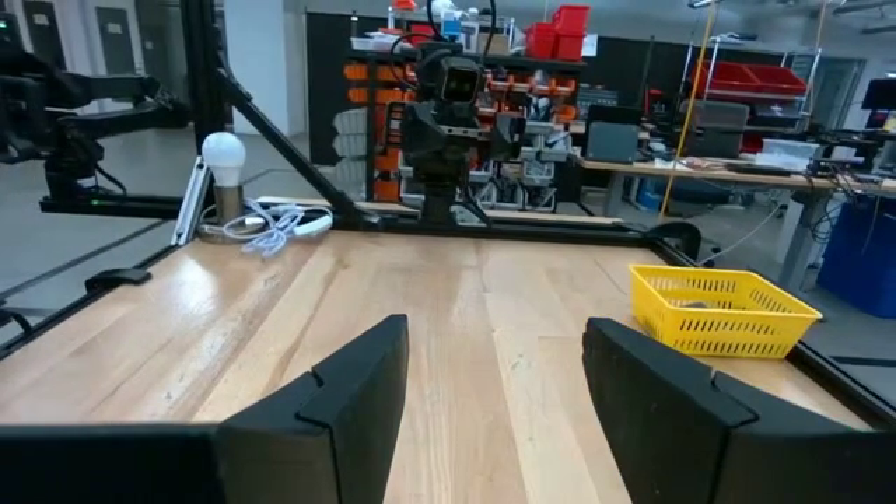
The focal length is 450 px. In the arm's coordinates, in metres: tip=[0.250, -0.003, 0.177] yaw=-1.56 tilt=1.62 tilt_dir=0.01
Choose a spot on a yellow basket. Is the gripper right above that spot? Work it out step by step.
Yellow basket: pixel (714, 312)
Spot straight below the gripper: below the picture
Error right in the picture ≈ 0.247 m
Error up in the picture ≈ 0.286 m
Picture right, in the arm's axes = (cos(yaw), sin(yaw)) = (cos(-1.56), sin(-1.56)) = (0.011, -1.000)
Picture up, in the arm's axes = (-sin(yaw), cos(yaw)) = (1.000, 0.011)
Move = error right × picture right + error up × picture up = 0.247 × (0.011, -1.000) + 0.286 × (1.000, 0.011) = (0.289, -0.244) m
New position = tip + move = (0.250, -0.003) + (0.289, -0.244) = (0.539, -0.247) m
Length of the move = √(0.289² + (-0.244)²) = 0.378 m
Lined up (within 0.02 m)? 0.378 ≥ 0.02, so no
